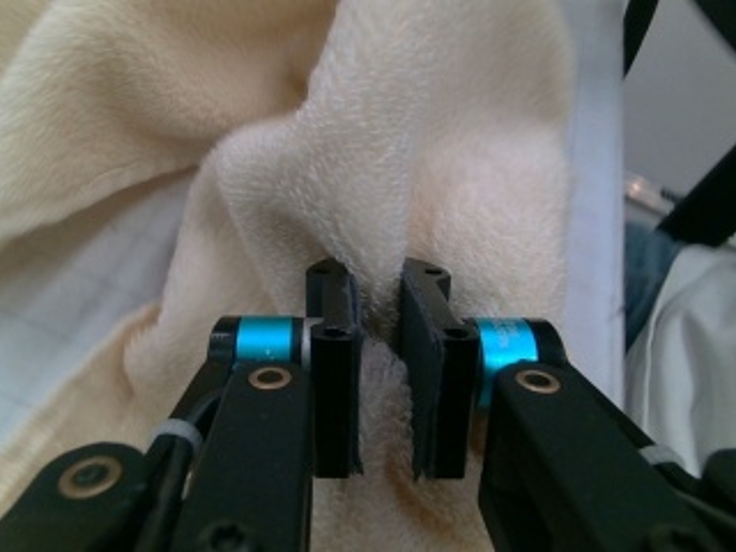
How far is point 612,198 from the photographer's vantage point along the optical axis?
0.240m

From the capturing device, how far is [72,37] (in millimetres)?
131

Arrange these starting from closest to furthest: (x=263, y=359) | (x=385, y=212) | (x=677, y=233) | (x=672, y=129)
(x=263, y=359) → (x=385, y=212) → (x=677, y=233) → (x=672, y=129)

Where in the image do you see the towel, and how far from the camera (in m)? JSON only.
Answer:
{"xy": [435, 148], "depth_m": 0.138}

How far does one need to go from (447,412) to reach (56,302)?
0.114 metres

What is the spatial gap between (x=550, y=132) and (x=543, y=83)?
16 millimetres

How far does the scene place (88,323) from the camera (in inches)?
5.21

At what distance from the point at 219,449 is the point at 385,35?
96mm

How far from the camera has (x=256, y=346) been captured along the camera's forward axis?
0.082m

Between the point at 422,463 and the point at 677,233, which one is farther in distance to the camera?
the point at 677,233

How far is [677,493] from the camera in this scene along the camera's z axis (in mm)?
58

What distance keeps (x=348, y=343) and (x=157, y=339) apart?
0.061 meters

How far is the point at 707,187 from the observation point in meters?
0.446

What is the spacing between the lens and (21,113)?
0.127 metres

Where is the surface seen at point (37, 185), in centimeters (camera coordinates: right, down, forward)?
(-9.4, -2.6, 13.3)

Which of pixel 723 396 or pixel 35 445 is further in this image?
pixel 723 396

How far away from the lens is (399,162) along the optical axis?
4.48 inches

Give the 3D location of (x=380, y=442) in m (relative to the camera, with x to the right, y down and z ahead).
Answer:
(0.002, 0.031, 0.094)
